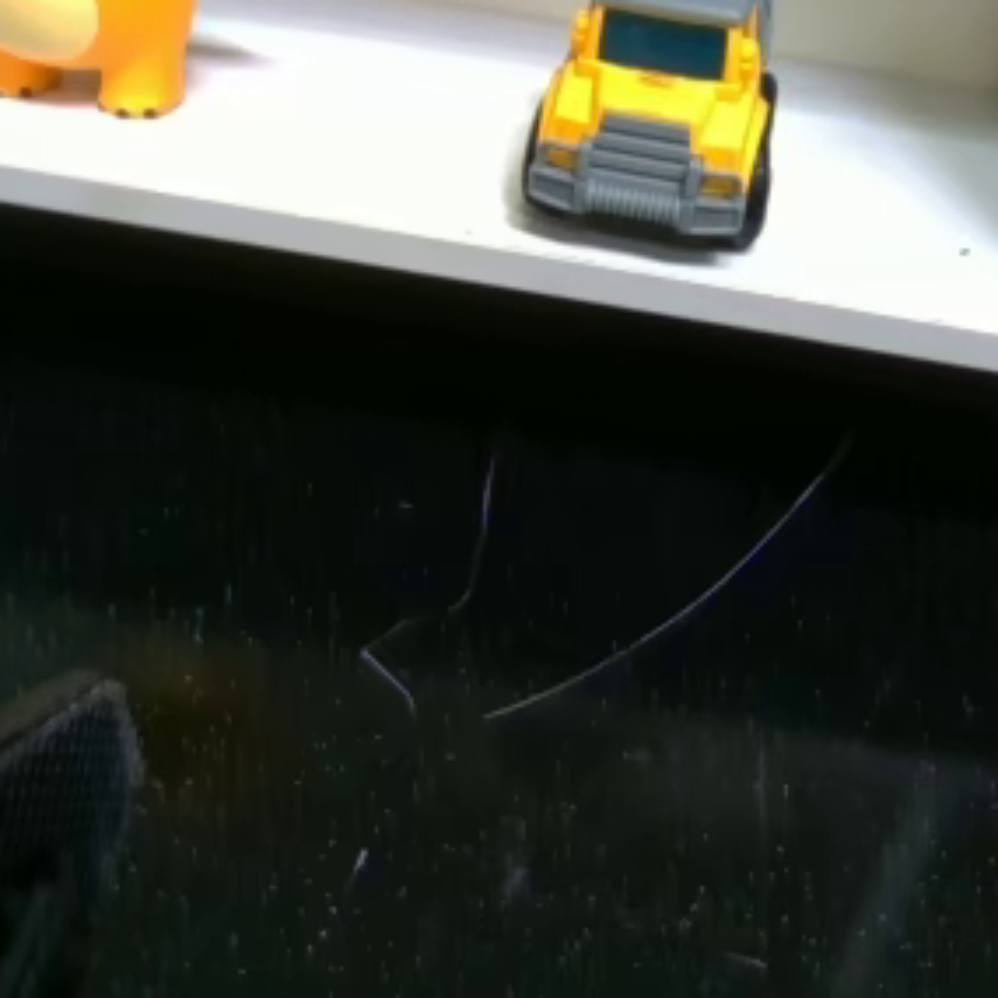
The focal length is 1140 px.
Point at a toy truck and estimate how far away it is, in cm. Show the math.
Location: (653, 127)
Edges: (567, 57), (774, 91)
Size in pixels = √((774 − 567)² + (91 − 57)²) = 210 px
Real size ≈ 5.5 cm
Depth = focal length × real size / size in pixels = 1140 × 5.5 / 210 = 29.9 cm
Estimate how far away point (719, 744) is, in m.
0.29
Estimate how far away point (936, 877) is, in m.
0.27
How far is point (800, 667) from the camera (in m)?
0.32
